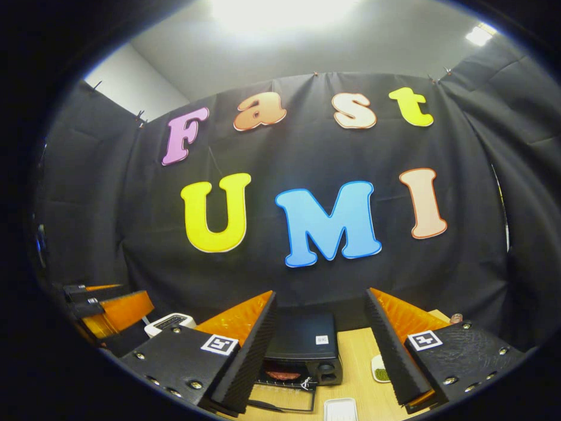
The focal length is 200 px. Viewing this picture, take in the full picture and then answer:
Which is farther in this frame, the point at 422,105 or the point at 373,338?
the point at 422,105

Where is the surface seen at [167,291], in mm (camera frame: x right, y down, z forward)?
(-492, 368, 638)

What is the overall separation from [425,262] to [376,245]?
0.741 feet

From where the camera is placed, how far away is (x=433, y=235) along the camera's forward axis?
0.54 meters

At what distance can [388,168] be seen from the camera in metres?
0.61

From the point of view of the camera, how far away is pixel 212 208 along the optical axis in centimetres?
69.6

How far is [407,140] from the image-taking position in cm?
61.0

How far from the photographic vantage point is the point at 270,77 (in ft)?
5.03

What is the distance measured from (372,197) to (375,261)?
259mm

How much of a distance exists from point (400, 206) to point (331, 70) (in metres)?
1.74

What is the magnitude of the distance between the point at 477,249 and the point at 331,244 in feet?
2.06

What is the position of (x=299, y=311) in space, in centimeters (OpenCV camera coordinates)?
(5.5, 41.6, 60.9)

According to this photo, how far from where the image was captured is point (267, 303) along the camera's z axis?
0.415ft

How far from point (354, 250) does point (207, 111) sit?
3.143 ft

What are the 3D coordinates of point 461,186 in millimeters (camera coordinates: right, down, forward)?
(723, -117, 514)

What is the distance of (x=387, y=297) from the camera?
10.9 cm

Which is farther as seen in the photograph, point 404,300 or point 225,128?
point 225,128

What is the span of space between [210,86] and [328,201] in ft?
6.70

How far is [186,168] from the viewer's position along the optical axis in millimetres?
741

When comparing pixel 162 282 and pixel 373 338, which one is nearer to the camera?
pixel 373 338

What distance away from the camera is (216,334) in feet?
0.24
